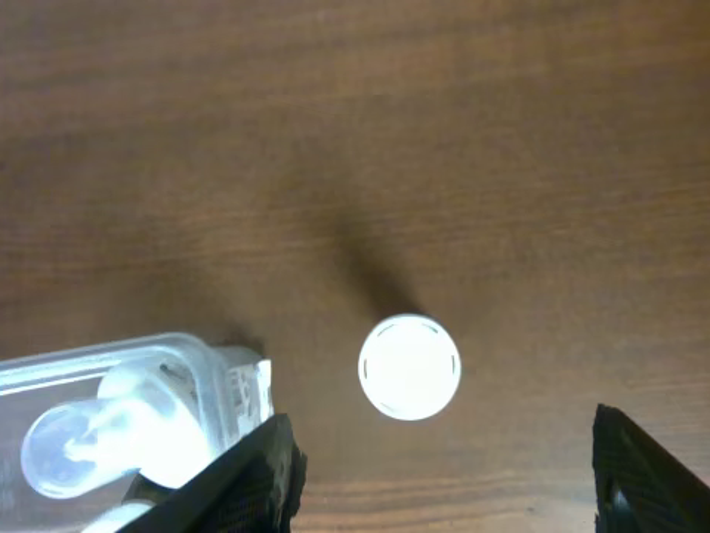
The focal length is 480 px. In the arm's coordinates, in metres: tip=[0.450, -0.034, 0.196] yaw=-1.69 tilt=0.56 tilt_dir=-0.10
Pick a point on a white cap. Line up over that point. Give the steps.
White cap: pixel (410, 363)
Where the gripper would land: (427, 394)
Offset right in the image ~ -0.006 m
Offset up in the image ~ 0.010 m
Image right, in the arm's axes = (cos(yaw), sin(yaw)) = (cos(-1.69), sin(-1.69)) = (-0.119, -0.993)
Image up, in the arm's axes = (-sin(yaw), cos(yaw)) = (0.993, -0.119)
Move = offset right * image right + offset up * image up = -0.006 * (-0.119, -0.993) + 0.010 * (0.993, -0.119) = (0.011, 0.005) m
Goal = tip + move = (0.450, -0.034) + (0.011, 0.005) = (0.461, -0.029) m
Distance to move = sqrt(0.011**2 + 0.005**2) = 0.012 m
Already lined up (within 0.02 m)? 0.012 < 0.02, so yes
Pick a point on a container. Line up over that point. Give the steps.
Container: pixel (85, 419)
Where the gripper would land: (427, 394)
Offset right in the image ~ -0.122 m
Offset up in the image ~ -0.011 m
Image right, in the arm's axes = (cos(yaw), sin(yaw)) = (cos(-1.69), sin(-1.69)) = (-0.119, -0.993)
Image up, in the arm's axes = (-sin(yaw), cos(yaw)) = (0.993, -0.119)
Move = offset right * image right + offset up * image up = -0.122 * (-0.119, -0.993) + (-0.011) * (0.993, -0.119) = (0.004, 0.122) m
Goal = tip + move = (0.450, -0.034) + (0.004, 0.122) = (0.454, 0.088) m
Distance to move = sqrt(0.004**2 + 0.122**2) = 0.122 m
Already lined up (within 0.02 m)? 0.122 >= 0.02, so no
